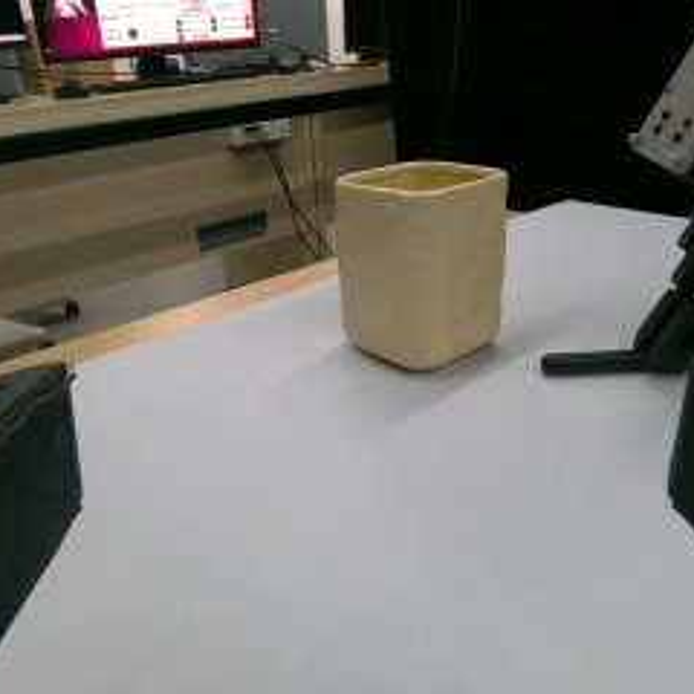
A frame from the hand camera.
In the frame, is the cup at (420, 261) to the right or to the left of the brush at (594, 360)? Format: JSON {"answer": "left"}
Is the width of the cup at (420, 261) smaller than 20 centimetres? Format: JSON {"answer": true}
